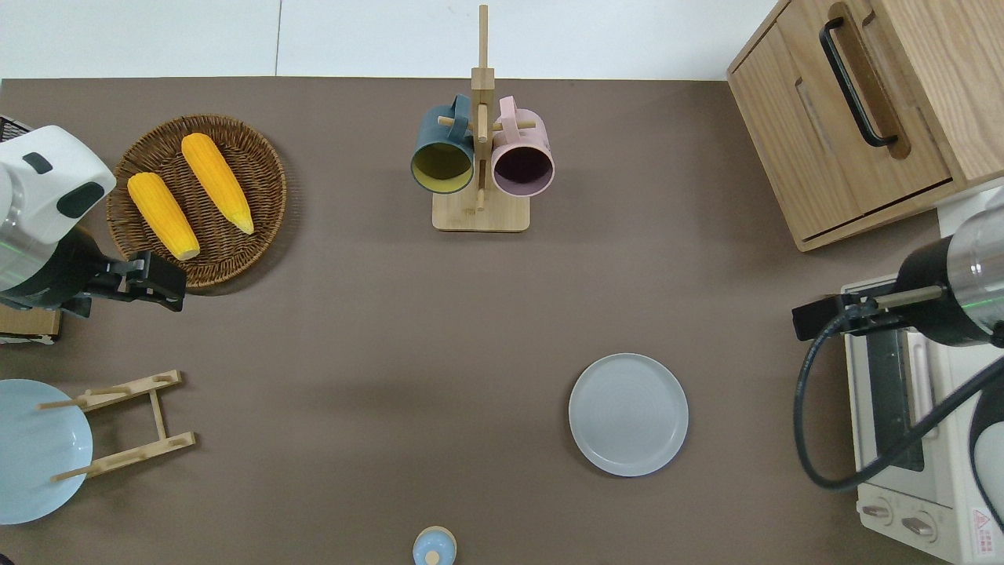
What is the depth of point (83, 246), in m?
0.43
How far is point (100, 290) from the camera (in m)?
0.47
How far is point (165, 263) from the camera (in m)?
0.49
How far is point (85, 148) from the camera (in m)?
0.40
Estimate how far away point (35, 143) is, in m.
0.39
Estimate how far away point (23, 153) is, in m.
0.38
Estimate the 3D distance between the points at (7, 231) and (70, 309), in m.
0.20
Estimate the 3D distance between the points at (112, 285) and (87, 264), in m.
0.04
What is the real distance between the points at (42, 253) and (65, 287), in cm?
4.9
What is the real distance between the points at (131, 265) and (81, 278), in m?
0.04
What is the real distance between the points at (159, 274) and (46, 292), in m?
0.08
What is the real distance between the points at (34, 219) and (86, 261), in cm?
7.4
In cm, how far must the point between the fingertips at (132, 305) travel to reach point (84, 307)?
4.3
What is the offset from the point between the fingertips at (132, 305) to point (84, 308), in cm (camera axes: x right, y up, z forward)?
-4.1, -0.3, -1.1
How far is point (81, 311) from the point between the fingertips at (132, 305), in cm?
4.4
